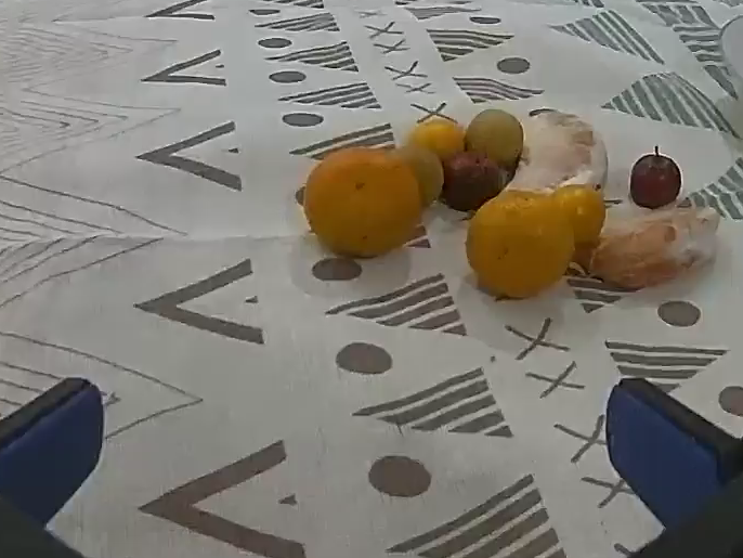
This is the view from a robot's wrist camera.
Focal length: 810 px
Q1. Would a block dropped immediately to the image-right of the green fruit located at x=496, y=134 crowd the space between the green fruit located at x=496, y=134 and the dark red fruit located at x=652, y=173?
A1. Yes.

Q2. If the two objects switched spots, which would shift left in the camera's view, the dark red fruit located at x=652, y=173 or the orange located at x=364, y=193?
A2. The dark red fruit.

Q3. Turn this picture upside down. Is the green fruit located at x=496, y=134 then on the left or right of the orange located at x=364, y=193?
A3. Left.

